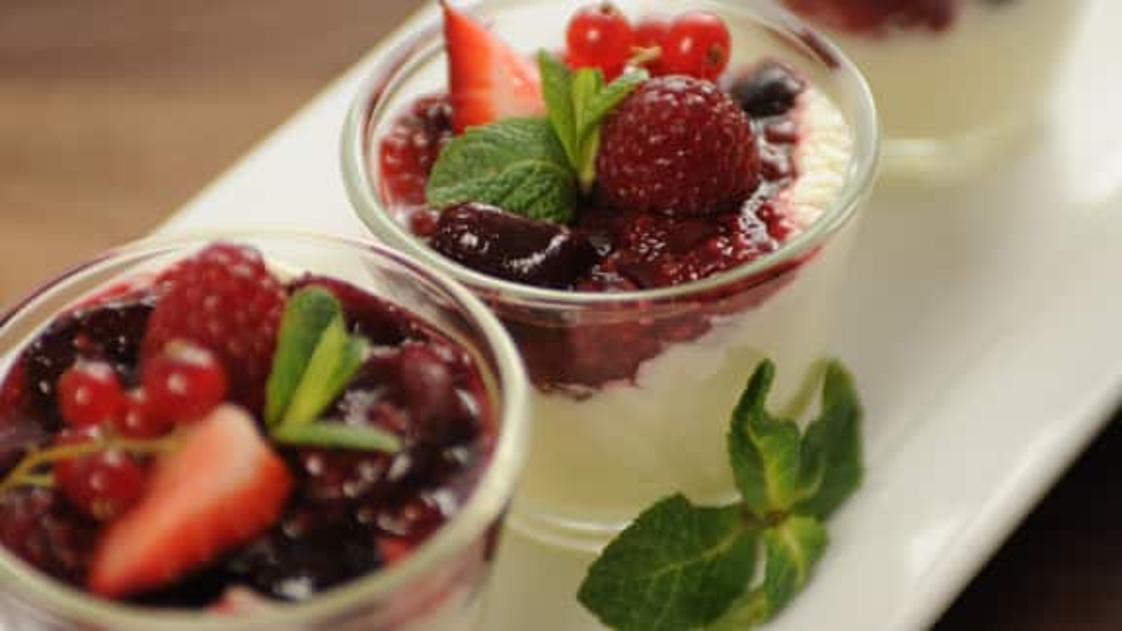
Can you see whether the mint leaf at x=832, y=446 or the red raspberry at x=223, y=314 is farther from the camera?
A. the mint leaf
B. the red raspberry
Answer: A.
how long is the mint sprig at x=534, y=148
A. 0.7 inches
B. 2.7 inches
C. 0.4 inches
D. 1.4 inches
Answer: D.
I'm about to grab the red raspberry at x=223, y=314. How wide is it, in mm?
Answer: 19 millimetres
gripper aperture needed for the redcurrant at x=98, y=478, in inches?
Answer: 0.3 inches
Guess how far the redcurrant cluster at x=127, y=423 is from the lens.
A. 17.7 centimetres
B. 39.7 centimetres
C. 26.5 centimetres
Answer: C.
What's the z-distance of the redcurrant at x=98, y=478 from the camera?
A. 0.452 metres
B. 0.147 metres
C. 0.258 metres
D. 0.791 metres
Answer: C.
